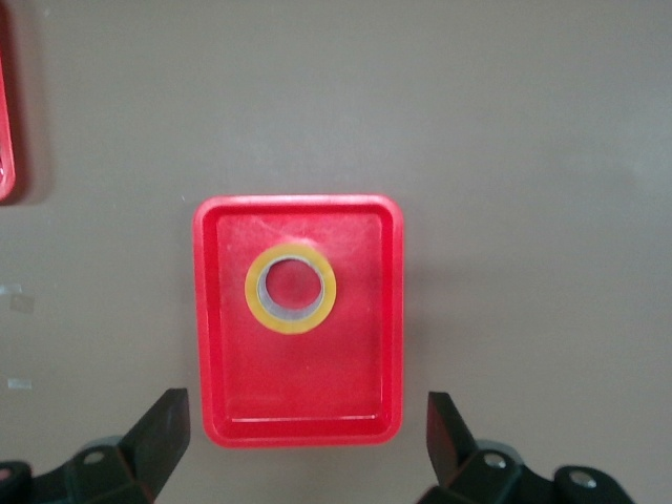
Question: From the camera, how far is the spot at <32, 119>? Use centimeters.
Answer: Around 51.4 cm.

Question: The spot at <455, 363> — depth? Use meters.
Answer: Around 0.563 m.

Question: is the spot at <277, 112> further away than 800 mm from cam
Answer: No.

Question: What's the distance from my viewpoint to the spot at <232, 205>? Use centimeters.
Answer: Around 50.5 cm.

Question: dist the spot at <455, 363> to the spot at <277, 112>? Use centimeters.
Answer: Around 41.4 cm.

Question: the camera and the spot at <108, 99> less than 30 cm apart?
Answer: No.

